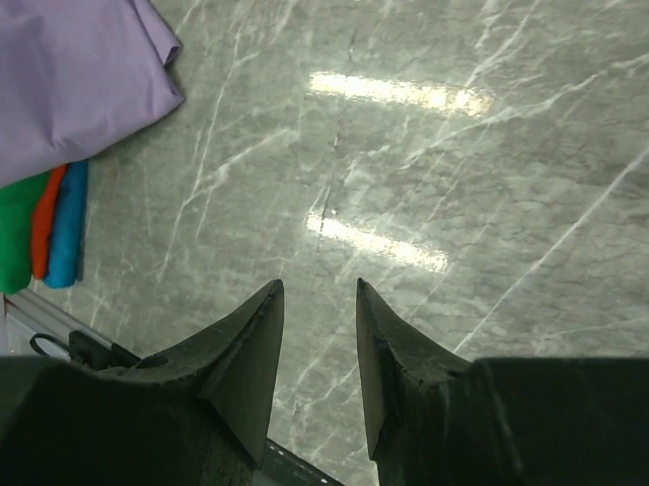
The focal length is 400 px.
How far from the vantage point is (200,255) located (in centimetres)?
41.0

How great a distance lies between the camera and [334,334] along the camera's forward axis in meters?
0.35

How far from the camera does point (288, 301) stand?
36.5 cm

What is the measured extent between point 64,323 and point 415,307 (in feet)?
1.74

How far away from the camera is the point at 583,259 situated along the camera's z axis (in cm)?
24.5

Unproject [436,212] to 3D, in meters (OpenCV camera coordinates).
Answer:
(0.074, -0.021, 0.284)

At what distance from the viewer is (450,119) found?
0.27m

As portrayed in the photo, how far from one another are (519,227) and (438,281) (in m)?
0.07

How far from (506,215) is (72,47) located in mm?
435

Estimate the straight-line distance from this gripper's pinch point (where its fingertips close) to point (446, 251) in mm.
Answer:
162

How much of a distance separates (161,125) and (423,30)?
271 mm

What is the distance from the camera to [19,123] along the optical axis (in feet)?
1.25

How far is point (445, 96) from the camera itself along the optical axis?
0.27 m

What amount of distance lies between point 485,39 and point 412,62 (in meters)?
0.05

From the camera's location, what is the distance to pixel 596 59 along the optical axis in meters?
0.22

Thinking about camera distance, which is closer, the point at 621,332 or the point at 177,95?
the point at 621,332

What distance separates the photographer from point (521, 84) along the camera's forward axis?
24.3 centimetres

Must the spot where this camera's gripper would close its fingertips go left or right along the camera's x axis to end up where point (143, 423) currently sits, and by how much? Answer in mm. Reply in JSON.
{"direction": "left", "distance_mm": 19}

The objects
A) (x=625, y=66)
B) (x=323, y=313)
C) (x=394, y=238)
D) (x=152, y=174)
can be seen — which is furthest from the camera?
(x=152, y=174)

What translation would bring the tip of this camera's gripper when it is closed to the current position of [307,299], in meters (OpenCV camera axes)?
(-0.017, 0.033, 0.205)

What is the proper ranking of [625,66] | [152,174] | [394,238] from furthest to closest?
[152,174] → [394,238] → [625,66]

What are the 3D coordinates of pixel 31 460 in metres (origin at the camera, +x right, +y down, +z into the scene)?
(-0.025, 0.018, 0.033)

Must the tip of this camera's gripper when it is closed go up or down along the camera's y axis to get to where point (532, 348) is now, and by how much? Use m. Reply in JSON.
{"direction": "down", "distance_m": 0.055}

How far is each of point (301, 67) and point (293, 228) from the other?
0.13 meters

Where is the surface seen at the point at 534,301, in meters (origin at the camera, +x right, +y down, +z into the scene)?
(0.135, 0.040, 0.264)

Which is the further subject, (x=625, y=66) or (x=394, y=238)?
(x=394, y=238)
